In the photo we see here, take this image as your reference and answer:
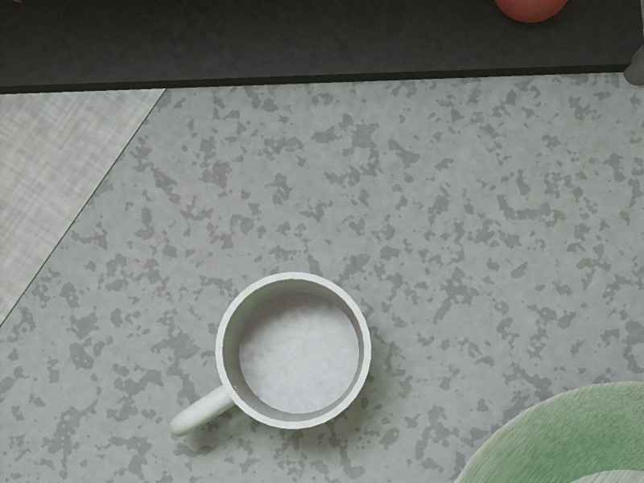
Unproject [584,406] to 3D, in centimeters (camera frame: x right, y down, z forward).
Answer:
(13.5, 8.5, 45.3)

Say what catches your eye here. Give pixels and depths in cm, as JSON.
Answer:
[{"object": "mug", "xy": [286, 355], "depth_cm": 47.2}]

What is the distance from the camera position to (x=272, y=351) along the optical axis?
47.3cm

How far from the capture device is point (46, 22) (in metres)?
0.487

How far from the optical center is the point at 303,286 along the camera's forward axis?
0.438 meters

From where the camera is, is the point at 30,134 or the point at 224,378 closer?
the point at 224,378

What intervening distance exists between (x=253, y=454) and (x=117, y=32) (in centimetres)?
24.2

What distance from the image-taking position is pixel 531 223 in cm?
48.5

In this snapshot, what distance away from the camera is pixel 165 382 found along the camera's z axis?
0.475 meters

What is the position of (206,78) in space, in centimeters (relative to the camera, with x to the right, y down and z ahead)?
(-6.3, -8.9, 48.2)

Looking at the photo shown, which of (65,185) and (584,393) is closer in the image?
(584,393)

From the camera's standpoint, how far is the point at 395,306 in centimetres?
48.0

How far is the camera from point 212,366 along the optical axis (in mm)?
476

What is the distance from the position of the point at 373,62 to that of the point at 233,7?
83 millimetres

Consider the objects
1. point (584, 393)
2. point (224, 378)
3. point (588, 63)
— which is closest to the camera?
point (224, 378)

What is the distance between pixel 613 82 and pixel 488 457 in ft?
0.723

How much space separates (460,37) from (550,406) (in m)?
0.203

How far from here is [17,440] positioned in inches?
18.55
